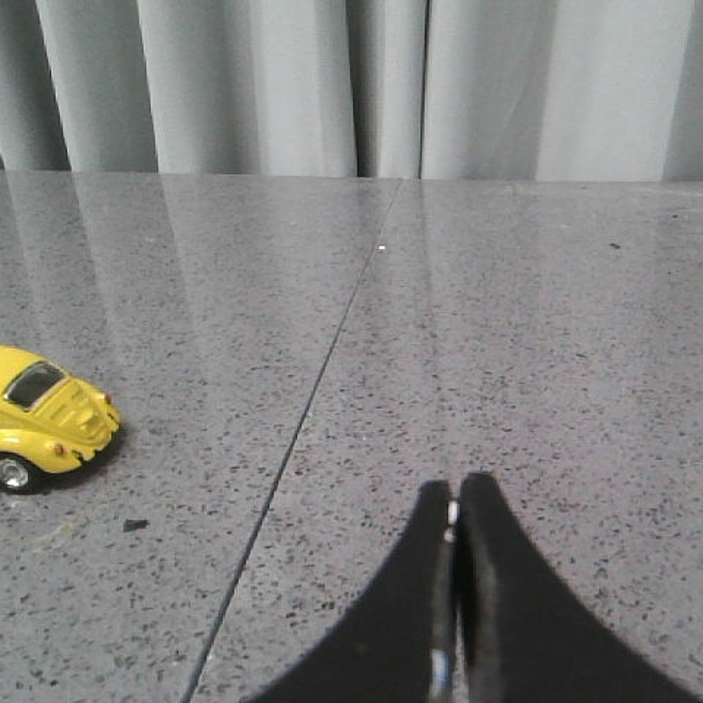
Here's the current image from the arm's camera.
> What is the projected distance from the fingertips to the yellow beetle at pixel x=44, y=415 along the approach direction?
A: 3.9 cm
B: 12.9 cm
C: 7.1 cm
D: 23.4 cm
B: 12.9 cm
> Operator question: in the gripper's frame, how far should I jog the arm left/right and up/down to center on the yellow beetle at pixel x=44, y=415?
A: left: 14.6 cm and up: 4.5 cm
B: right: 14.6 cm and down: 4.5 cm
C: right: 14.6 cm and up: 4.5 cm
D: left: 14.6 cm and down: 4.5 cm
D: left: 14.6 cm and down: 4.5 cm
